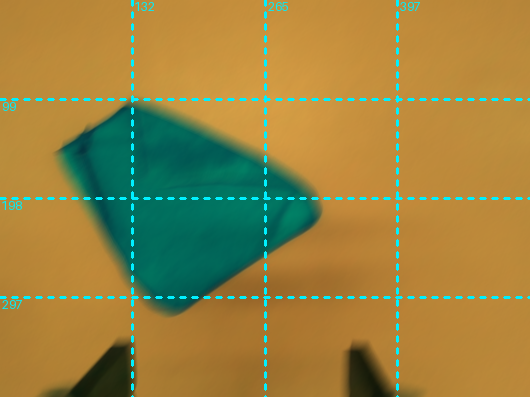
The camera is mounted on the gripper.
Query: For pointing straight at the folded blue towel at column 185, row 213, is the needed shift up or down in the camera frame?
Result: up
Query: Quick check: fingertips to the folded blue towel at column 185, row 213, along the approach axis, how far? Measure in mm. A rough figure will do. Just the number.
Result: 380
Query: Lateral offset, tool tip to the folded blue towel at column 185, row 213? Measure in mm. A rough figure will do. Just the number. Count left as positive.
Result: 105
